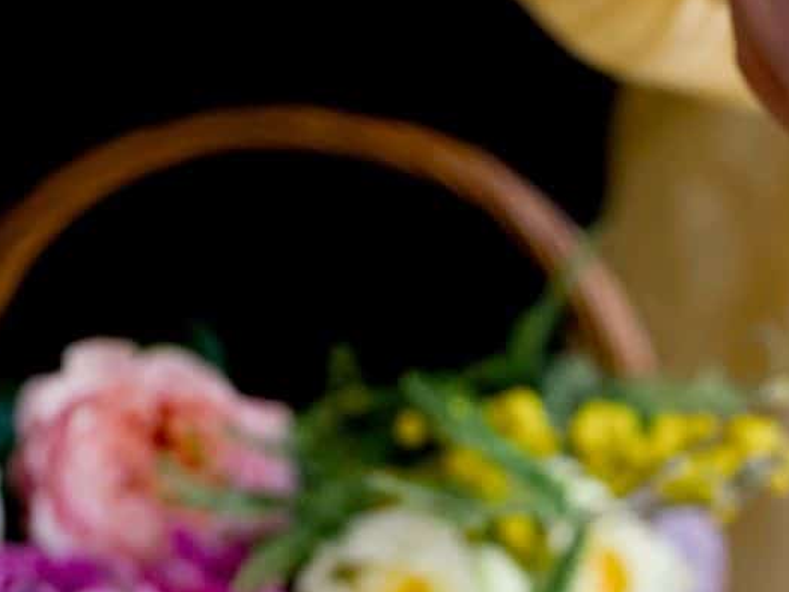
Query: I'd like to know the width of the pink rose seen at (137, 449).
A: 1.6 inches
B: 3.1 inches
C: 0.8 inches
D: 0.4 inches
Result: B
